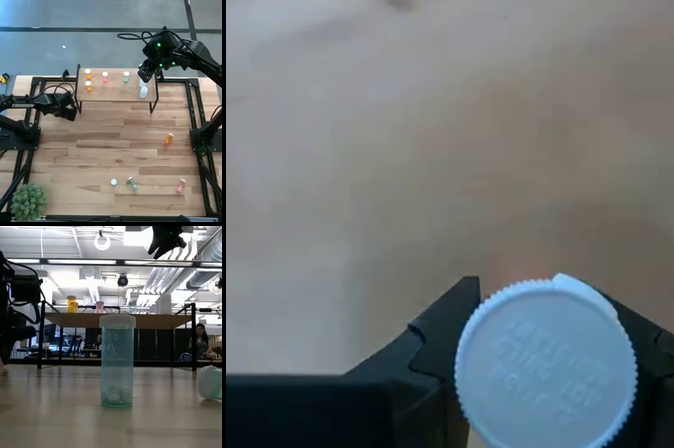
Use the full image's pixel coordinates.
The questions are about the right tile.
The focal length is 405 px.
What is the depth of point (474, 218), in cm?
12.8
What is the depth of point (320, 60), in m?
0.13
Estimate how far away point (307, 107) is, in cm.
13.4
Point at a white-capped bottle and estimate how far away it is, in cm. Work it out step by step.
Location: (545, 365)
Endpoints: (455, 360), (636, 360)
Size in the image = 636 − 455 = 181 px
Real size ≈ 2.5 cm
Depth = focal length × real size ÷ size in the image = 405 × 2.5 ÷ 181 = 5.6 cm
